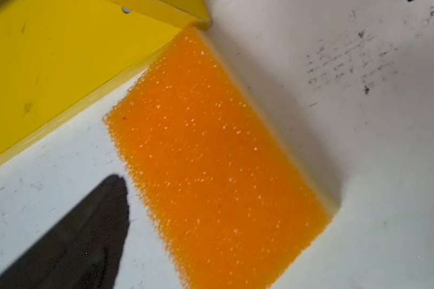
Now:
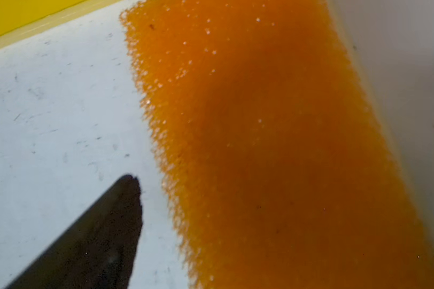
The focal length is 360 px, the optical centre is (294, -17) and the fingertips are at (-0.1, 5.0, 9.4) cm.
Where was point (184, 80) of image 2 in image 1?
[149, 142]
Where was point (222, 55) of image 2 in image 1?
[170, 118]
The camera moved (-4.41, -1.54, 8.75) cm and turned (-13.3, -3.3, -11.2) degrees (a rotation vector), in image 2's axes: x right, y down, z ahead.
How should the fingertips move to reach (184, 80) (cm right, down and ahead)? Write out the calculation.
Match in image 1: (149, 142)
Lens distortion: small, but non-square pixels can throw off triangulation
Depth by eye ~ 11.3 cm
Right of the camera ~ -3.5 cm
Down from the camera ~ 2.8 cm
From the fingertips = (right, down, depth) - fingertips = (-3.5, 2.8, 11.3) - (-0.1, 5.0, 9.4) = (-3.4, -2.2, 1.9) cm
Between the fingers? no
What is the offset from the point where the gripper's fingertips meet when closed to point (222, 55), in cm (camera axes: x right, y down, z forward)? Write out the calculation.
Match in image 1: (170, 118)
Lens distortion: small, but non-square pixels can throw off triangulation
Depth by eye ~ 10.9 cm
Right of the camera ~ -2.2 cm
Down from the camera ~ 2.0 cm
From the fingertips = (right, down, depth) - fingertips = (-2.2, 2.0, 10.9) - (-0.1, 5.0, 9.4) = (-2.1, -3.0, 1.5) cm
Between the fingers? no
